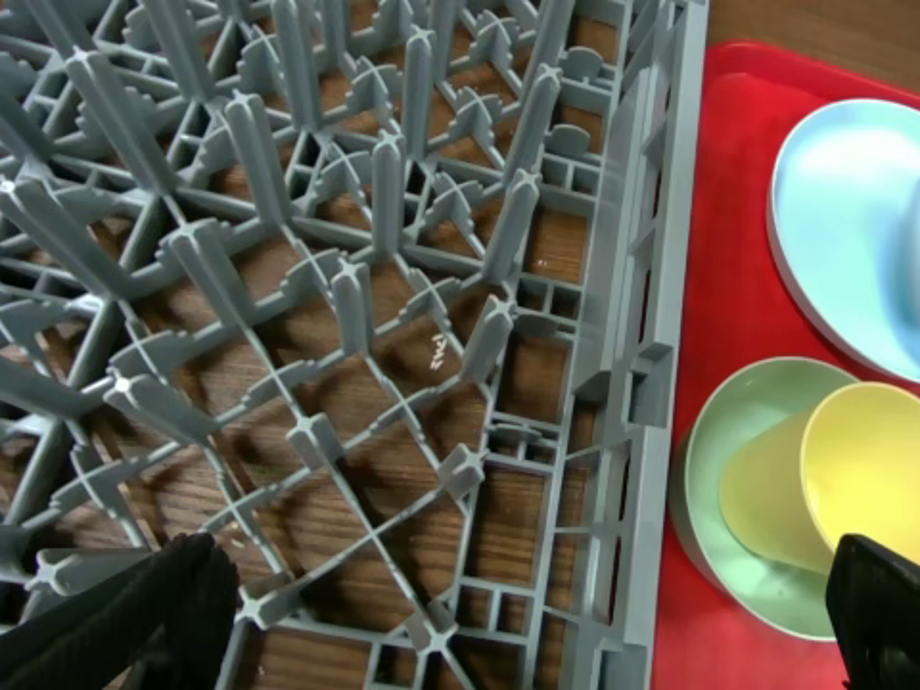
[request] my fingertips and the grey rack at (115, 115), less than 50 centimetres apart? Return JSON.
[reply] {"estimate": true}
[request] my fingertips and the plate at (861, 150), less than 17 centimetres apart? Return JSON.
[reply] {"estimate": false}
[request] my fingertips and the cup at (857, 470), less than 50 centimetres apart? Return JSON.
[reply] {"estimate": true}
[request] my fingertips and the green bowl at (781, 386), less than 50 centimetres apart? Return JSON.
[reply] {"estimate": true}
